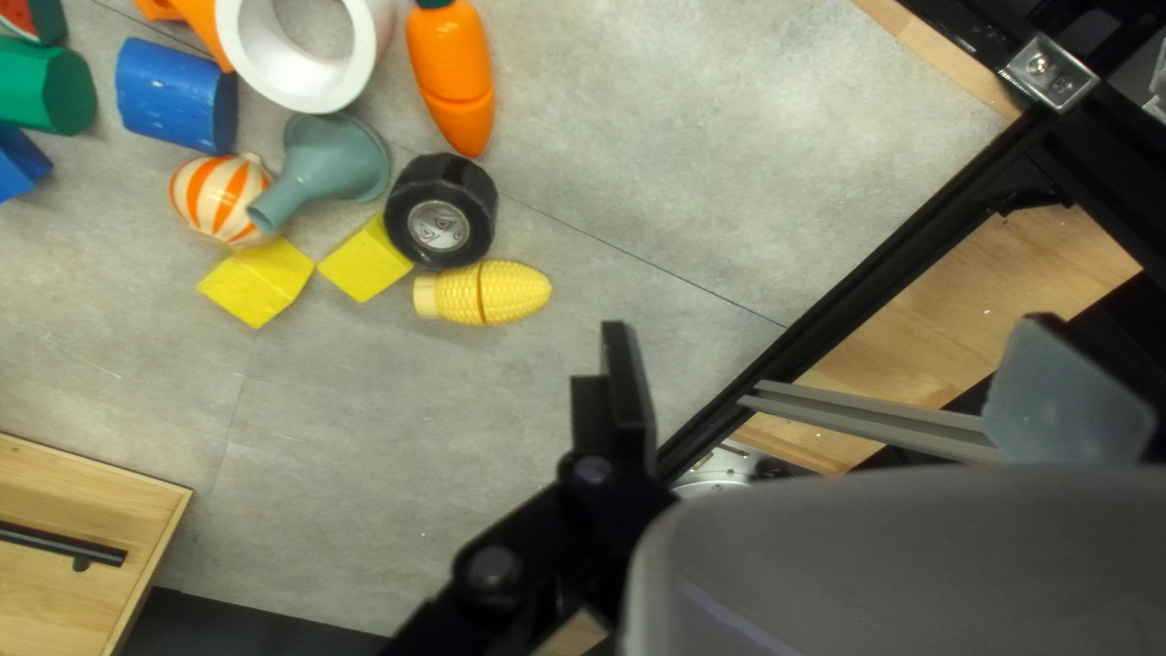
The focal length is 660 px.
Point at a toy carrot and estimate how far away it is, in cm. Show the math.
Location: (451, 76)
Opposite edges: (418, 86), (492, 70)
Apparent size = √((492 − 418)² + (86 − 70)²) = 76 px
True size ≈ 3.4 cm
Distance = focal length × true size / apparent size = 660 × 3.4 / 76 = 29.5 cm
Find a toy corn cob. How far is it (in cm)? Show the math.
Location: (487, 293)
Opposite edges: (413, 292), (551, 292)
Apparent size = 551 − 413 = 138 px
True size ≈ 8.0 cm
Distance = focal length × true size / apparent size = 660 × 8.0 / 138 = 38.3 cm
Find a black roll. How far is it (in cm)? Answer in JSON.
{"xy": [440, 212], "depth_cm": 33.2}
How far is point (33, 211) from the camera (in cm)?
37.9
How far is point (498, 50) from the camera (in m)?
0.306
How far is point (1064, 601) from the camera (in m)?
0.066
